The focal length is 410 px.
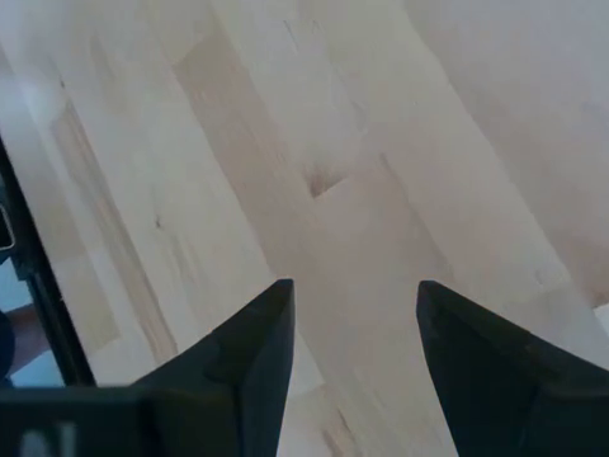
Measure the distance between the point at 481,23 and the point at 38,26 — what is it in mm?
341

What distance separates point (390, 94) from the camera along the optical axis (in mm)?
217

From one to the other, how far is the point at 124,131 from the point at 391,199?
202 mm

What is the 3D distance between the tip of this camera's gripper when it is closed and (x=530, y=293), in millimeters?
124

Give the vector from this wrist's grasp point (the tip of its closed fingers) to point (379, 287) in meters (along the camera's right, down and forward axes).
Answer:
(0.025, 0.014, 0.115)

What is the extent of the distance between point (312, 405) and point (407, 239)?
115 mm

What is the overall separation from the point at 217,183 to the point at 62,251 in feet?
0.53

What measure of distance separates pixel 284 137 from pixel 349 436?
177 mm

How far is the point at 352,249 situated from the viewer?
229mm

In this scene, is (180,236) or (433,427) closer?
(433,427)

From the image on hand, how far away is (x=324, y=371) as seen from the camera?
240 millimetres

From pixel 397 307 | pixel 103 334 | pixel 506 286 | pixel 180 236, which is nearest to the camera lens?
pixel 506 286

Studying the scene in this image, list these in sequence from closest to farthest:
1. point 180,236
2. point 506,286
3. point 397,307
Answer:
1. point 506,286
2. point 397,307
3. point 180,236

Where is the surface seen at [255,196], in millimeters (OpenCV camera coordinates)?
(-30, -20, 256)

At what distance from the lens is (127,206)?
30.4 centimetres

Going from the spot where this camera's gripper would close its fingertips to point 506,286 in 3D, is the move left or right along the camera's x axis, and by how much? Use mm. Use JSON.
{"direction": "right", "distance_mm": 83}

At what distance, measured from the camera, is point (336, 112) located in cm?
23.0

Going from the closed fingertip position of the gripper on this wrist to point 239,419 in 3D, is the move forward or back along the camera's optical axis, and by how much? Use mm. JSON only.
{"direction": "back", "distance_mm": 52}

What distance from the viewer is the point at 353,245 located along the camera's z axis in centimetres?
22.9

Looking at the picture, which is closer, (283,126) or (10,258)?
(283,126)

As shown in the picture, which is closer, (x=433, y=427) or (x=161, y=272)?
(x=433, y=427)

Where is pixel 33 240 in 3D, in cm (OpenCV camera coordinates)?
(-22.6, 1.0, 35.3)

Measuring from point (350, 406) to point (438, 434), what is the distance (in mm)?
49

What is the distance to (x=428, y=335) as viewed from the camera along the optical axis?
0.10 meters

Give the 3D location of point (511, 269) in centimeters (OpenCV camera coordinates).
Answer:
(10.1, 2.0, 19.4)

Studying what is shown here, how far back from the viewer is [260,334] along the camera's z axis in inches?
2.82

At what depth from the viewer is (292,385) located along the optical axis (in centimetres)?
24.9
